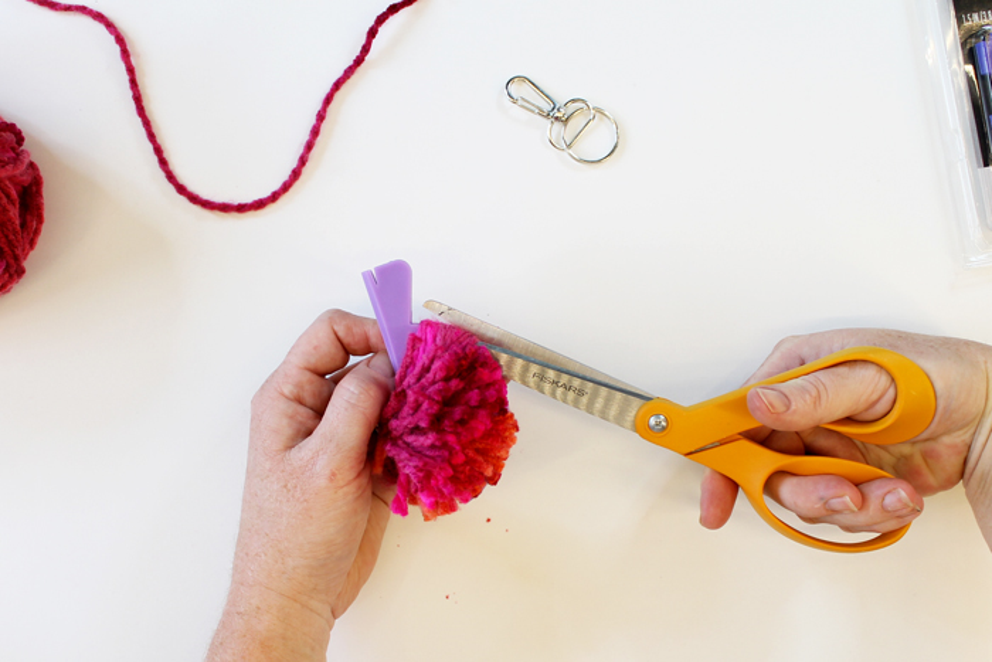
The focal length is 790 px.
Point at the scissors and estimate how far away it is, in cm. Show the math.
Pixel: (717, 416)
Edges: (424, 305), (913, 437)
Size in pixels = sqrt((913 - 424)^2 + (437 - 305)^2) = 507 px
True size: about 19.4 cm
Distance from the camera = focal length * true size / size in pixels = 790 * 19.4 / 507 = 30.2 cm
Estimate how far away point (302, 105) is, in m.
0.366
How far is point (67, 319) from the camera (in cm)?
35.9
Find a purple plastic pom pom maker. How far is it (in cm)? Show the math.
Pixel: (393, 305)
Edges: (387, 262), (398, 369)
Size in pixels = sqrt((398 - 387)^2 + (369 - 262)^2) = 108 px
True size: about 4.1 cm
Distance from the camera = focal length * true size / size in pixels = 790 * 4.1 / 108 = 30.0 cm
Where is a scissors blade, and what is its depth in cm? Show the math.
Pixel: (526, 346)
Edges: (424, 304), (651, 397)
Size in pixels = sqrt((651 - 424)^2 + (397 - 304)^2) = 245 px
True size: about 9.9 cm
Distance from the camera = focal length * true size / size in pixels = 790 * 9.9 / 245 = 31.9 cm
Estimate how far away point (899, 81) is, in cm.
36.0
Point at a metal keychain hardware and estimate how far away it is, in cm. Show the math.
Pixel: (563, 118)
Edges: (506, 82), (615, 150)
Size in pixels = sqrt((615 - 506)^2 + (150 - 82)^2) = 128 px
True size: about 5.9 cm
Distance from the camera = focal length * true size / size in pixels = 790 * 5.9 / 128 = 36.4 cm
